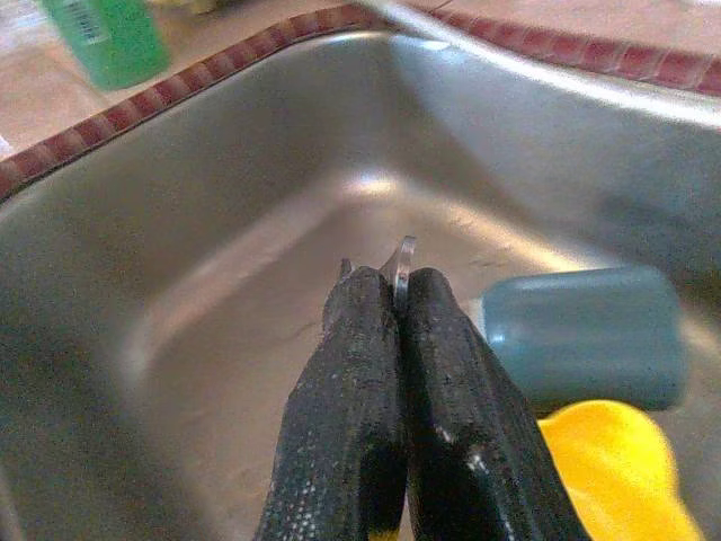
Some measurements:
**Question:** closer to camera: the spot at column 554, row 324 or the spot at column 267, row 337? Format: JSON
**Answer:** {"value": "spot at column 554, row 324"}

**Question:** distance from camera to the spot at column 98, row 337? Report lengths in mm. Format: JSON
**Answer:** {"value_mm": 330}

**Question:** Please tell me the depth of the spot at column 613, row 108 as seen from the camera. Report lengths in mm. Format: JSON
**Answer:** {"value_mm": 237}

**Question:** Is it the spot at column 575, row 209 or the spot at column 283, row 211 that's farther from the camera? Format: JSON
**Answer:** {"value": "spot at column 283, row 211"}

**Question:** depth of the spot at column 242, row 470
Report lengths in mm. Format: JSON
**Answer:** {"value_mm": 295}

